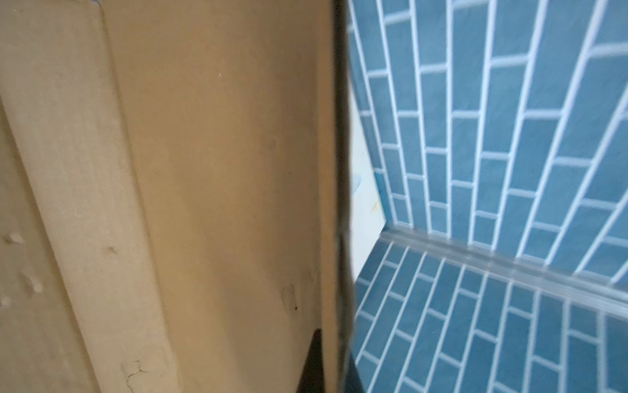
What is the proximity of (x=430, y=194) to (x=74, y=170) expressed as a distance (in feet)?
1.618

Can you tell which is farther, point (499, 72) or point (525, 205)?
point (525, 205)

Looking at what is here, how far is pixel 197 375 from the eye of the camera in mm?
214

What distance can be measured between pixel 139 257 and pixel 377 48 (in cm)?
36.4

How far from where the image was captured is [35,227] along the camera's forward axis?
15.8 centimetres

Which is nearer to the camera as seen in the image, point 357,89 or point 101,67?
point 101,67

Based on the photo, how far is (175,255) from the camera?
188 mm

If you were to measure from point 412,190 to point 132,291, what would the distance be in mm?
463

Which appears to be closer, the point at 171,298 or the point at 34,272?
the point at 34,272

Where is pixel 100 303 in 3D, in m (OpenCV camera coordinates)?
(-0.154, 0.072, 0.185)

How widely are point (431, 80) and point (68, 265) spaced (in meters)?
0.411

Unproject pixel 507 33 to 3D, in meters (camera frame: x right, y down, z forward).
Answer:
(0.208, -0.163, 0.257)

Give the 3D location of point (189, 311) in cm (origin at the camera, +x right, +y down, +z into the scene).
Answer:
(-9.7, 8.5, 19.7)

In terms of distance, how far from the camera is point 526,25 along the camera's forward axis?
244mm

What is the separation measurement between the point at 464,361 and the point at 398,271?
7.67 inches

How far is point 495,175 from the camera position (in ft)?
1.211

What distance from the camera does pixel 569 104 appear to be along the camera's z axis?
26.4 cm

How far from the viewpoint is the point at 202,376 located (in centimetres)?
21.1

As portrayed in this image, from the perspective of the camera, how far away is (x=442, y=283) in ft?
1.660

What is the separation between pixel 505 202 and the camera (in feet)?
1.287

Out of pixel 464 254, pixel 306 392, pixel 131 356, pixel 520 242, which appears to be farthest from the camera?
pixel 464 254

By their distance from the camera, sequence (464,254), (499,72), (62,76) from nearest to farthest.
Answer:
(62,76) → (499,72) → (464,254)

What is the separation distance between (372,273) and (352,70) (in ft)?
1.353
